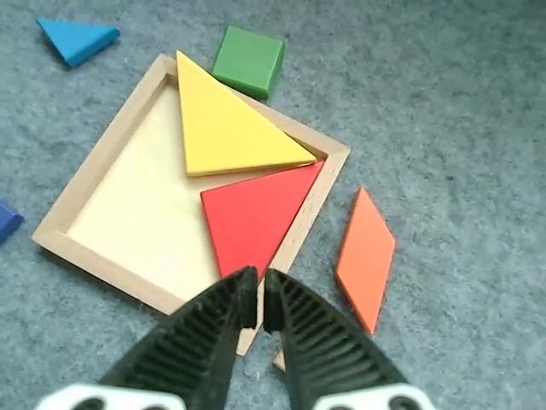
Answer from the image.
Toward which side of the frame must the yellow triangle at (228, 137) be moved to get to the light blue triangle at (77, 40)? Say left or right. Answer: left
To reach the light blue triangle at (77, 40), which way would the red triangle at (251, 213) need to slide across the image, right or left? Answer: left
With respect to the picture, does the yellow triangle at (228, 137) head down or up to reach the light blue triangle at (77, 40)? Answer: up
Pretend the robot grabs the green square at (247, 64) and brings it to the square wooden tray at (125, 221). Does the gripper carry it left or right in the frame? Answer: left
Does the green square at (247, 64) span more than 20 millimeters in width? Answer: yes
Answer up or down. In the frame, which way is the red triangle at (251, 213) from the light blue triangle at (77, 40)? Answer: down
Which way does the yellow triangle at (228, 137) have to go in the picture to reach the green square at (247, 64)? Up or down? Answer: up
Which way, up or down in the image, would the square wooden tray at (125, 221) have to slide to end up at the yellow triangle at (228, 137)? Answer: up
